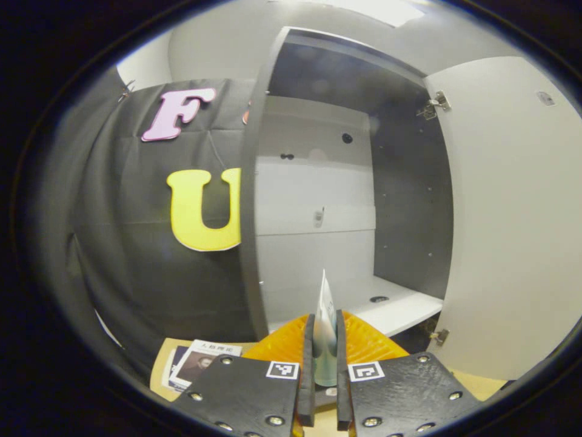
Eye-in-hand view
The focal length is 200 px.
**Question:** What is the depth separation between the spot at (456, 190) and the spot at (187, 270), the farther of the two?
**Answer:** Roughly 30.9 cm farther from the camera.

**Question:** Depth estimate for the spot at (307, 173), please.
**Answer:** Around 51.5 cm.

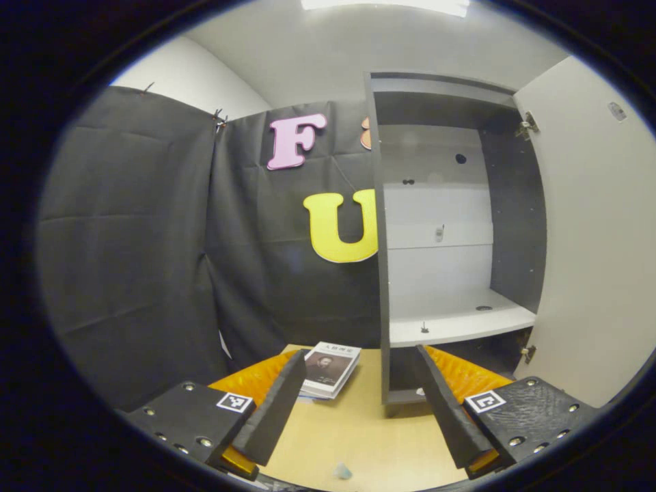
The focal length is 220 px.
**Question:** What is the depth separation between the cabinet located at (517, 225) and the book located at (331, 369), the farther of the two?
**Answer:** Roughly 18.2 cm farther from the camera.

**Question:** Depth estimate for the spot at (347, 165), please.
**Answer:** Around 93.3 cm.

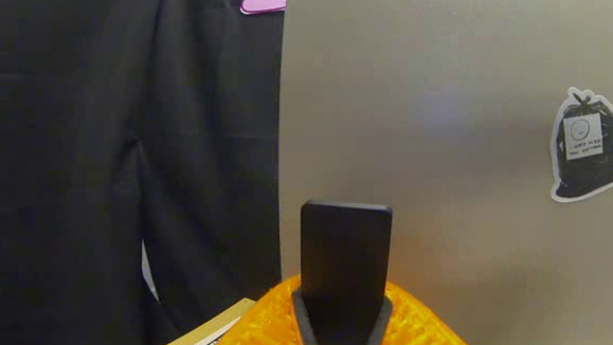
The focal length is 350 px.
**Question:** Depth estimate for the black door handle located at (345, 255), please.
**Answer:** Around 10.7 cm.

